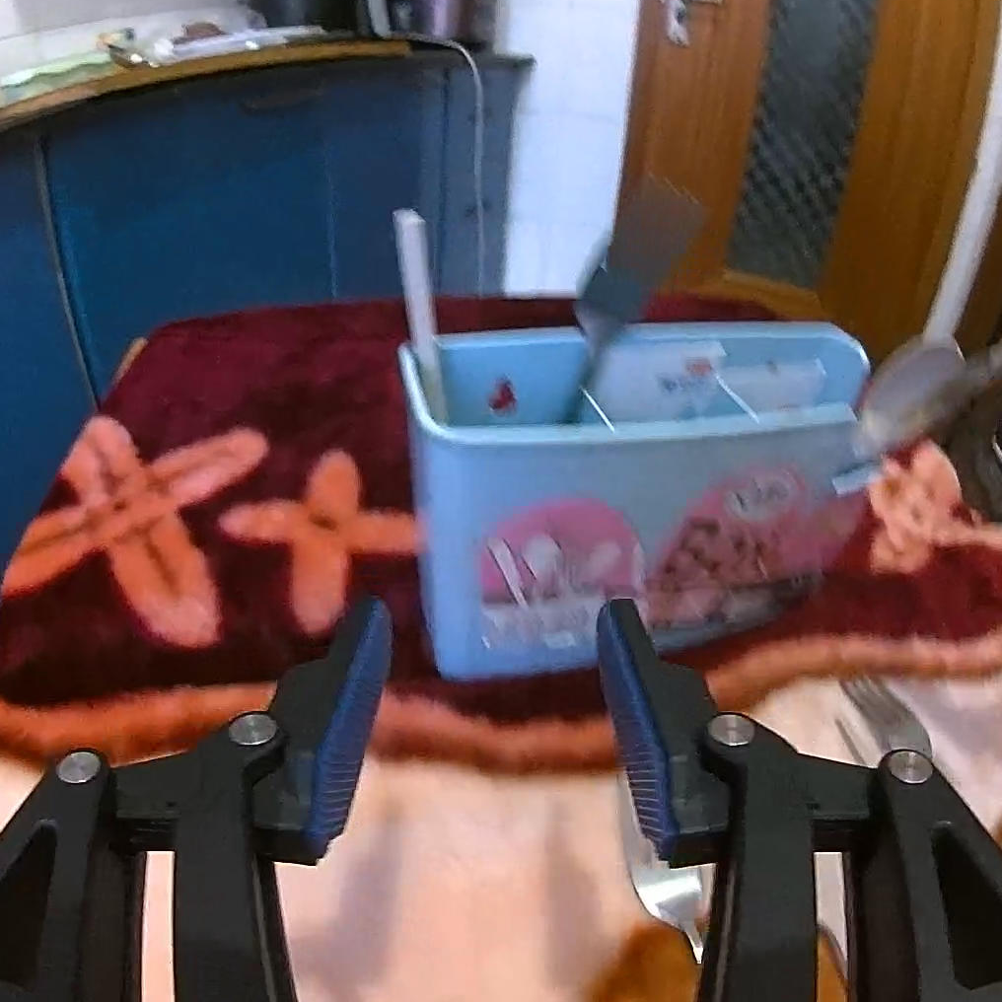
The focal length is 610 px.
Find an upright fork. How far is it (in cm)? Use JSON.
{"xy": [640, 252], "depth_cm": 19.2}
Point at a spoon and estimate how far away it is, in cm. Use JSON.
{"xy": [908, 392], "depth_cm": 20.6}
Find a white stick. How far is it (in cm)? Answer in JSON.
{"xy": [420, 304], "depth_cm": 18.9}
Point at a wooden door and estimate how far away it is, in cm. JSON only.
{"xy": [809, 56], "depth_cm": 101.6}
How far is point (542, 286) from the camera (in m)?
1.667
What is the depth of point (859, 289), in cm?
128.8
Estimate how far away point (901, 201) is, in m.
1.125
